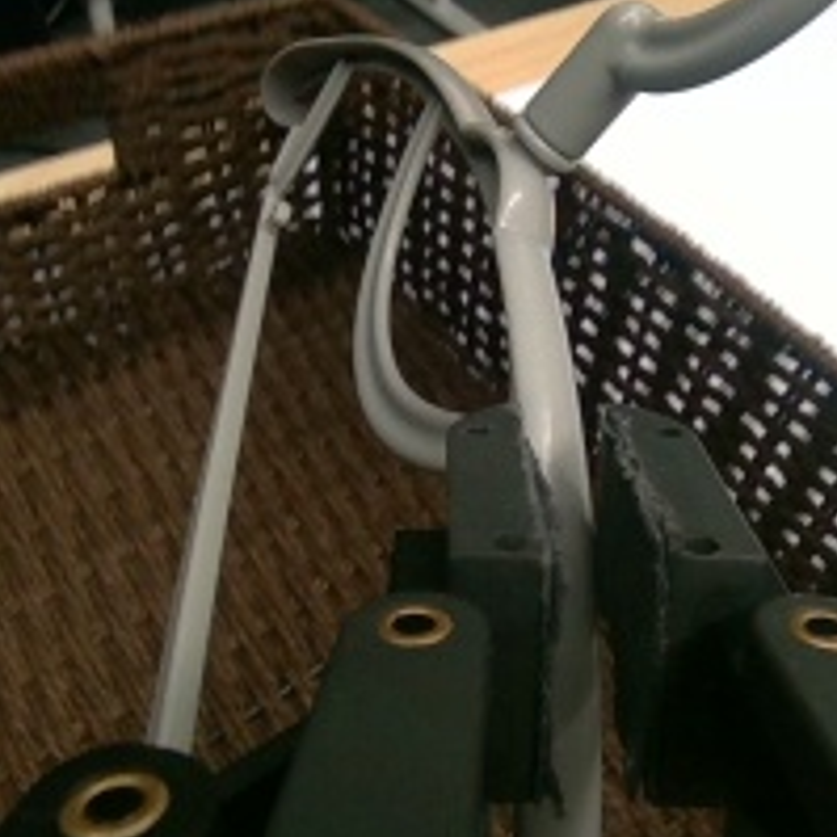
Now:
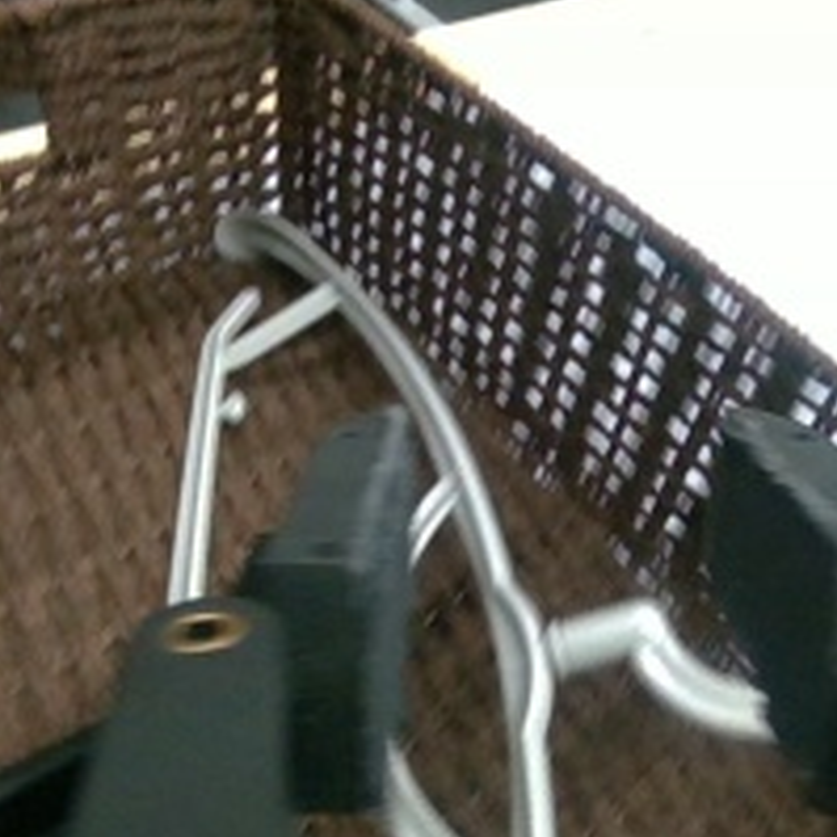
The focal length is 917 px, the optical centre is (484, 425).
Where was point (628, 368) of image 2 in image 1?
[631, 347]
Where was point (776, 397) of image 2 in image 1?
[754, 370]
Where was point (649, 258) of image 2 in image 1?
[642, 248]
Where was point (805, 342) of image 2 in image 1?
[777, 317]
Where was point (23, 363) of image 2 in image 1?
[96, 358]
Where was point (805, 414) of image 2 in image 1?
[779, 385]
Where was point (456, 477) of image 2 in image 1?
hidden
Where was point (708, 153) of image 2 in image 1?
[724, 148]
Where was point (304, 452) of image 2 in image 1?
[346, 432]
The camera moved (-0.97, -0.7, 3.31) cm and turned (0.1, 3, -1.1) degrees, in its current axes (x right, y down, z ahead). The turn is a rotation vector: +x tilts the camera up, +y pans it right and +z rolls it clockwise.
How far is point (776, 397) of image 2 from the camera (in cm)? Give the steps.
Same point in image 1: (754, 370)
Lens distortion: small
Without the rotation = (754, 370) rotated by (-0.1, -3, 1.1) degrees = (704, 377)
Shift in x = 704 - 776 = -72 px
Pixels from centre = 704 - 484 = 220 px
Depth = (focal length · move right - pixels from centre · move ahead) / shift = (917 · (-0.97) - 220 · 3.31) / (-72) = (-889.49 - 728.2) / (-72) = -1617.69 / (-72) = 22.5 cm
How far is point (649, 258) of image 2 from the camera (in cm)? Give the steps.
Same point in image 1: (642, 248)
Lens distortion: small
Without the rotation = (642, 248) rotated by (-0.1, -3, 1.1) degrees = (596, 254)
Shift in x = 596 - 649 = -53 px
Pixels from centre = 596 - 484 = 112 px
Depth = (focal length · move right - pixels from centre · move ahead) / shift = (917 · (-0.97) - 112 · 3.31) / (-53) = (-889.49 - 370.72) / (-53) = -1260.21 / (-53) = 23.8 cm
